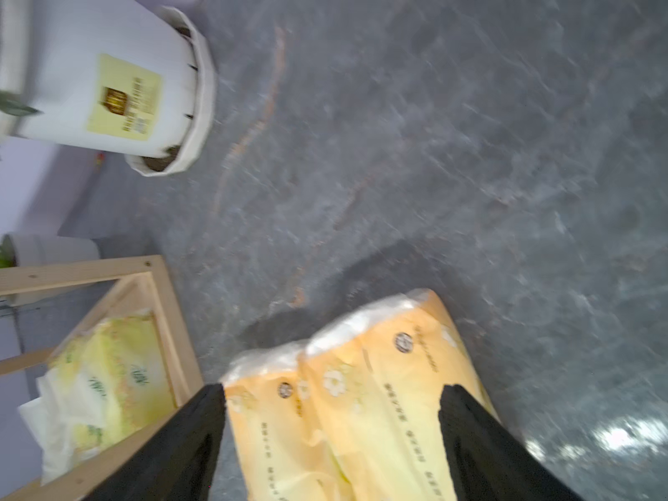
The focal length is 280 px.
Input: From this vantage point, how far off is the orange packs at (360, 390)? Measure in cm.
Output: Approx. 18 centimetres.
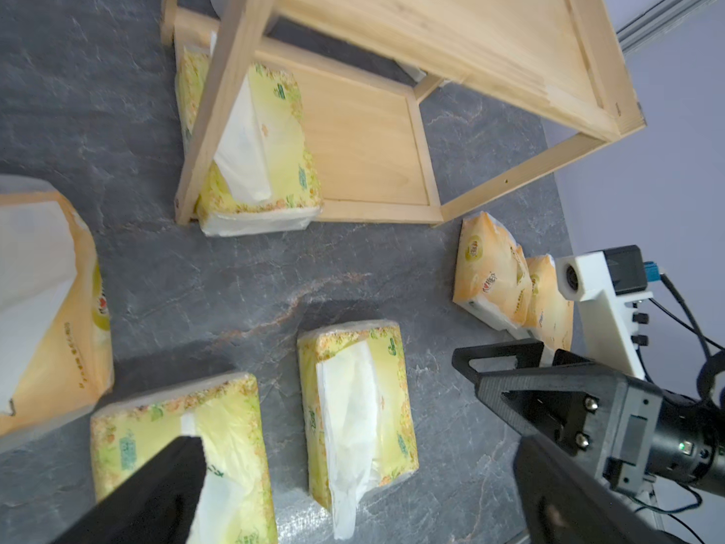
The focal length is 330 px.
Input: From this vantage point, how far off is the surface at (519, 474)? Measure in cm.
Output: Approx. 10 centimetres.
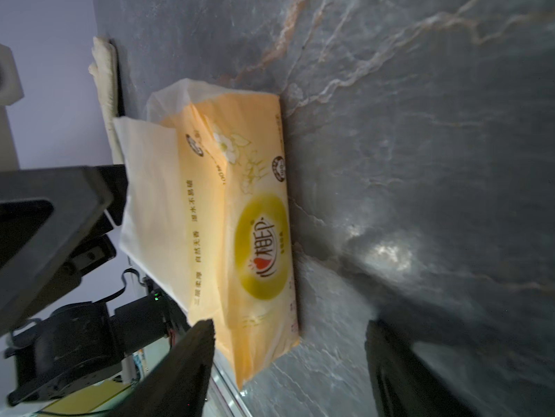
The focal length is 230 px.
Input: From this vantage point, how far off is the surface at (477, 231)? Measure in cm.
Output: Approx. 6 centimetres.
